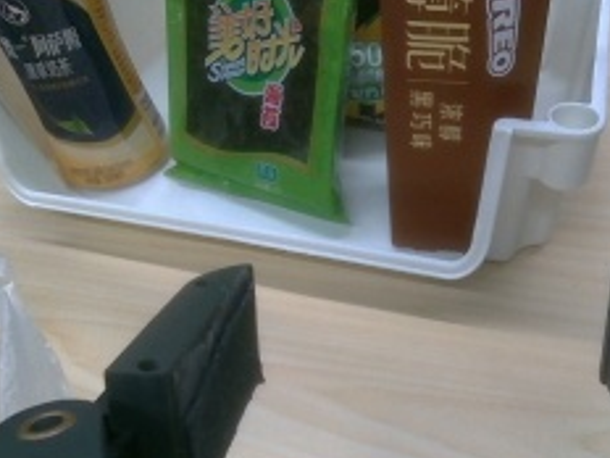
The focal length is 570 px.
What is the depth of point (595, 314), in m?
0.236
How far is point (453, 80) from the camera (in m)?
0.196
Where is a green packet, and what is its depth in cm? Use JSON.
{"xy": [264, 67], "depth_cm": 25.8}
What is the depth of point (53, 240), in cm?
28.5
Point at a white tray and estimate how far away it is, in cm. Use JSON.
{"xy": [535, 159], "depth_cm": 19.6}
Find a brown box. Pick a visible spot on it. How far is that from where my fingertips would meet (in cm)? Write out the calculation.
Where the fingertips would meet: pixel (426, 297), depth ~ 11.2 cm
Brown box: pixel (456, 80), depth ~ 19.6 cm
Forward = object depth - fingertip depth = 19.6 - 11.2 = 8.4 cm
Right of the fingertips ~ 1.7 cm
Down from the fingertips ~ -7.0 cm
Distance = sqrt(forward**2 + right**2 + down**2) = sqrt(8.4**2 + 1.7**2 + (-7.0)**2) = 11.1 cm
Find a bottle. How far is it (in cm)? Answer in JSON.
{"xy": [48, 53], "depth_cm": 25.1}
